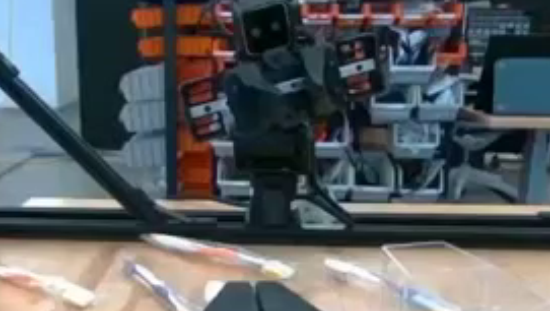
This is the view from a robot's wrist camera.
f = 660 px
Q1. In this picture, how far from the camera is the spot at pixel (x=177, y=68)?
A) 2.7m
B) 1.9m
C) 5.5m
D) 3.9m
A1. A) 2.7m

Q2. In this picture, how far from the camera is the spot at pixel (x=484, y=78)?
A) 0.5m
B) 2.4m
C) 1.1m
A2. B) 2.4m

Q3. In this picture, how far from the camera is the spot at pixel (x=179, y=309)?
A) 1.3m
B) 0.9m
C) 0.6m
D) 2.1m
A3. C) 0.6m

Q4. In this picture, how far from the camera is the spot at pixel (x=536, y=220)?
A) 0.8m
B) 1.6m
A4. A) 0.8m

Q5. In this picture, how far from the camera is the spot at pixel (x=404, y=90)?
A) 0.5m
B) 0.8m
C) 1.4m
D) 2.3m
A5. D) 2.3m

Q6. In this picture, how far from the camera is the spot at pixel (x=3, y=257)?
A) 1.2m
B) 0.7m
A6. B) 0.7m

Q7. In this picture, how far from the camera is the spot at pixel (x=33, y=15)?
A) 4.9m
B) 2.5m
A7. A) 4.9m

